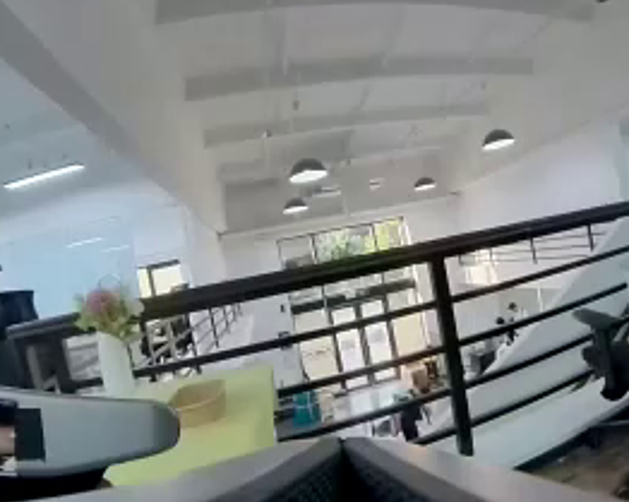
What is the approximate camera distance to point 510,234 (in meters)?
1.319

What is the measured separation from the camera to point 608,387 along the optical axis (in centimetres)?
98.8

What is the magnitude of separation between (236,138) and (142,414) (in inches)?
233.31

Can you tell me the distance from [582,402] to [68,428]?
1.955 meters

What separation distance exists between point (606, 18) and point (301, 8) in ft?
13.654

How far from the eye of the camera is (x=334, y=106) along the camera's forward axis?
18.586 feet

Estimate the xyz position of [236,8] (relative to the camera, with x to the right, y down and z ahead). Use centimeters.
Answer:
(-81.1, -245.0, 327.0)

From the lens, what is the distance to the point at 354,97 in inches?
215.70

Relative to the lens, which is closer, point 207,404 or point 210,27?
point 207,404

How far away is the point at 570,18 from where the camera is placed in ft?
12.469

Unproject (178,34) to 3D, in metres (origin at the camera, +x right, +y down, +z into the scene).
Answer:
(-1.503, -2.364, 3.553)

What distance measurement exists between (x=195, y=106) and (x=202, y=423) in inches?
198.24

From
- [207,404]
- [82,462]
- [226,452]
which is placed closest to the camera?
[82,462]

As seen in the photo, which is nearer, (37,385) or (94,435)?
(94,435)

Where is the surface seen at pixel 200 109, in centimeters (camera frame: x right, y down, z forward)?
(-164.2, -202.8, 493.2)

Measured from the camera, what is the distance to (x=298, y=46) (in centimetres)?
425.0

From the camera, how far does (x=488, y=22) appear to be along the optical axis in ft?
13.360

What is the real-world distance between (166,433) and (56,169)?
18.027 feet

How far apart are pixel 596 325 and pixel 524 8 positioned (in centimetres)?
457.4

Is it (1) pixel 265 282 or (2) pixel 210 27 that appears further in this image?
(2) pixel 210 27

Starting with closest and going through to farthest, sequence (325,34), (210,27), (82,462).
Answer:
1. (82,462)
2. (210,27)
3. (325,34)

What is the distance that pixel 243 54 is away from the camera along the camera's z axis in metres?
4.149

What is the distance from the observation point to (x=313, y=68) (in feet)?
15.460
